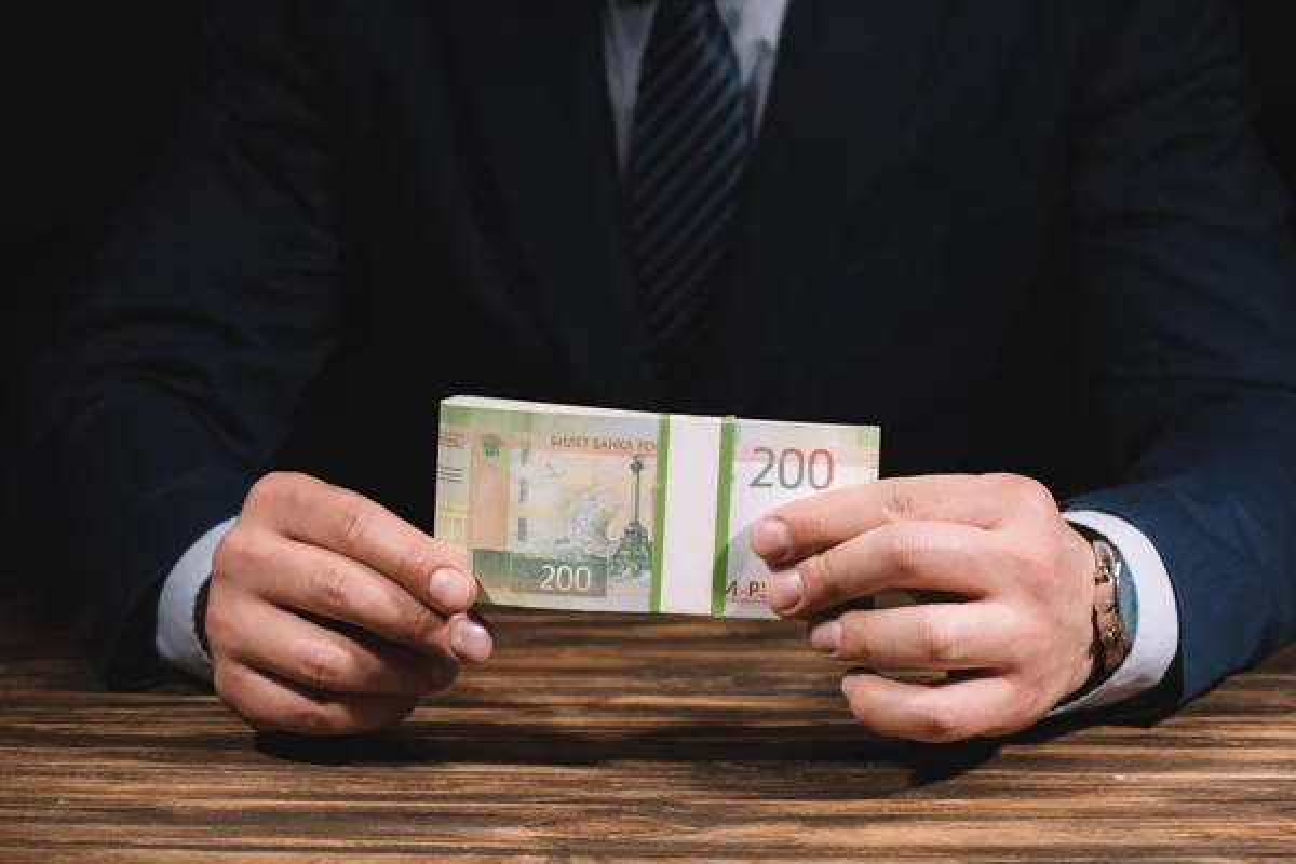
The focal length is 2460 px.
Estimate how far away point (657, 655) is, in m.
0.967
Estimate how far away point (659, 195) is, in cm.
110.2
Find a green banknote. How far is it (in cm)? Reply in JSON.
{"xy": [625, 500], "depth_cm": 85.0}
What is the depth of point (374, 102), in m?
1.137
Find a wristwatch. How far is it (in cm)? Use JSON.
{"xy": [1107, 605], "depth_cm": 86.7}
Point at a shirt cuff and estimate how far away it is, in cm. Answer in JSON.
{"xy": [1150, 614], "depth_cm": 89.2}
